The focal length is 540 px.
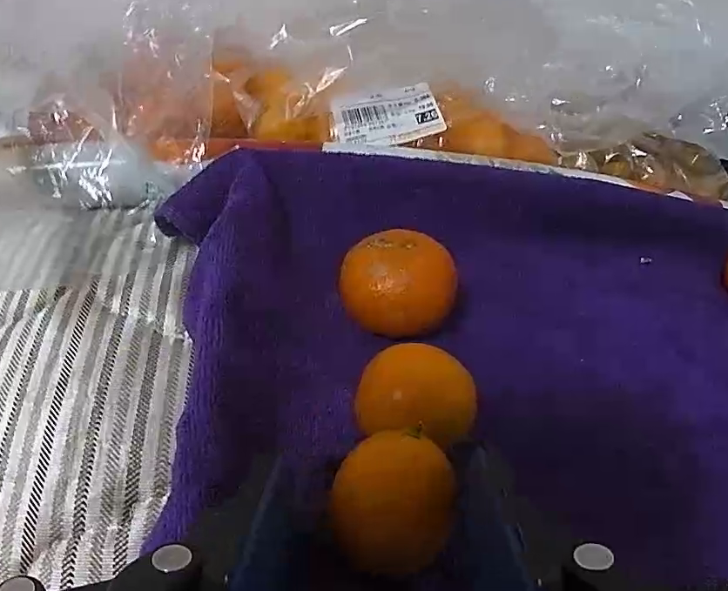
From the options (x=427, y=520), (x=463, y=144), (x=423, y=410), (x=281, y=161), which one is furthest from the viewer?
(x=463, y=144)

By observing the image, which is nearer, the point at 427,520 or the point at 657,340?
the point at 427,520

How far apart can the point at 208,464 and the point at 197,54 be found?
20.6 cm

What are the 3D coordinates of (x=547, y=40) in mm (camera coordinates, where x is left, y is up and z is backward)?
(-113, 162, -296)

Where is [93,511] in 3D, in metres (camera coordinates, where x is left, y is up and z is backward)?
(0.079, -0.062, -0.132)

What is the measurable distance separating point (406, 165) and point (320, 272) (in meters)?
0.062

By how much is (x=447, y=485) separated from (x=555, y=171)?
0.656 ft

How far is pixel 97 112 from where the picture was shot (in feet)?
0.709

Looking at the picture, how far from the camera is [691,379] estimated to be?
0.194 m

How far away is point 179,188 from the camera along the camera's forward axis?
0.722 ft

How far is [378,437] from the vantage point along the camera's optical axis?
0.405ft

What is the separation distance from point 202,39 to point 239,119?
0.156ft

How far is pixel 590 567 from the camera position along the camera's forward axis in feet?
0.230

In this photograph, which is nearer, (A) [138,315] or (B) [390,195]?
(A) [138,315]

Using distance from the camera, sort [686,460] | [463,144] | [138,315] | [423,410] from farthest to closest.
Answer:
1. [463,144]
2. [138,315]
3. [686,460]
4. [423,410]

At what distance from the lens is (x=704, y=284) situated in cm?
24.7

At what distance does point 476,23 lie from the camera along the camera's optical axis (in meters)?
0.291

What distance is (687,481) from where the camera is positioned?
0.156 meters

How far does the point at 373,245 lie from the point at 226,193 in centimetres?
6.2

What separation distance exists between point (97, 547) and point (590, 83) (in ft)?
1.122

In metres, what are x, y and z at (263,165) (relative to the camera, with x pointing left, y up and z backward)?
(0.041, 0.052, -0.209)

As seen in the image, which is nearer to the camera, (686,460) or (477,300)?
(686,460)

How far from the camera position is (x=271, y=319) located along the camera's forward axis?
0.167 meters
